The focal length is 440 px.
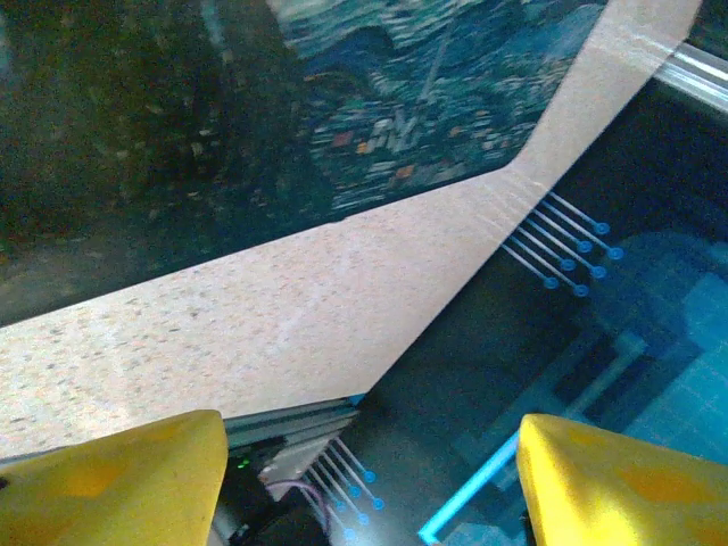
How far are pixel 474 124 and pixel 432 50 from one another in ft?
0.17

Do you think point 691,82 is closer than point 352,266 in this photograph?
No

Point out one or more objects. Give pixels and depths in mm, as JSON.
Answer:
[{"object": "swirling blue painted lid", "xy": [398, 102], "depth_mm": 125}, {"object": "box", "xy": [455, 91], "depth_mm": 141}]

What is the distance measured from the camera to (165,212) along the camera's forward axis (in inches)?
3.70

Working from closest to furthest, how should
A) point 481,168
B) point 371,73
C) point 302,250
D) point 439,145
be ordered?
1. point 371,73
2. point 439,145
3. point 481,168
4. point 302,250

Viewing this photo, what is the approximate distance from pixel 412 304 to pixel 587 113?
32.0 centimetres

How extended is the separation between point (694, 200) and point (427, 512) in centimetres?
61.0

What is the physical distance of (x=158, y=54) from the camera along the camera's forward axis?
0.07 m

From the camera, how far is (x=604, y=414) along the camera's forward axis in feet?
2.05

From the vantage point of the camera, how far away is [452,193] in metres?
0.42

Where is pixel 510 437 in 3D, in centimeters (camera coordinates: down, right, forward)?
(24.8, 22.0, 66.4)

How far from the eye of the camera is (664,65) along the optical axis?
2.126ft

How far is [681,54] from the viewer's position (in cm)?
63.3

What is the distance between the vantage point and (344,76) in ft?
0.34

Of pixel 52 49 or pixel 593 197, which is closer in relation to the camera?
pixel 52 49

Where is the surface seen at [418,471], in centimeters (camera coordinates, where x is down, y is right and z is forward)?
(31.8, 8.6, 70.4)

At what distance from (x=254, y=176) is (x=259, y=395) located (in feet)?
1.15

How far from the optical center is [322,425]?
66.1 centimetres
